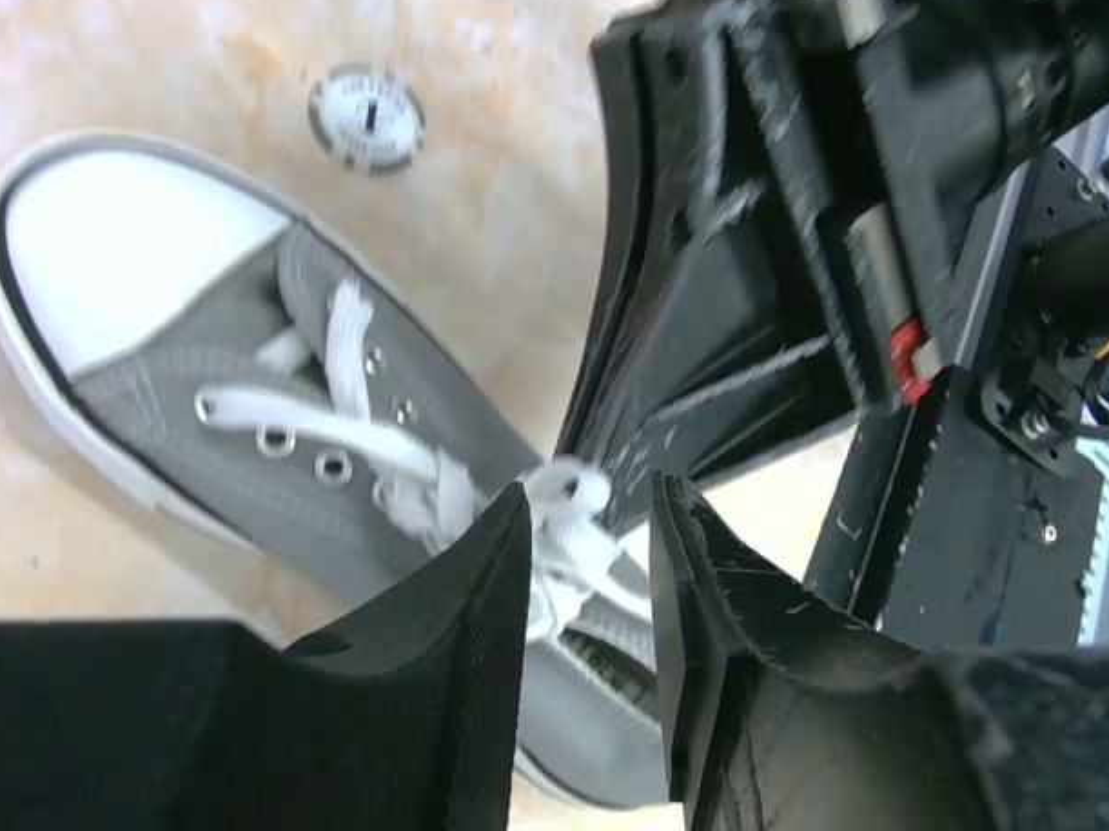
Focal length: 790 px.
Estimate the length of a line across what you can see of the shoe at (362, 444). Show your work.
Actual span ≈ 7.5 cm
Opposite edges: (280, 559), (436, 341)
Span in pixels = sqrt((436 - 280)^2 + (559 - 341)^2) = 268 px
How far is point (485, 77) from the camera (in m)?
0.303
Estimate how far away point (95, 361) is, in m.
0.186
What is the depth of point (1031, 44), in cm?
18.0
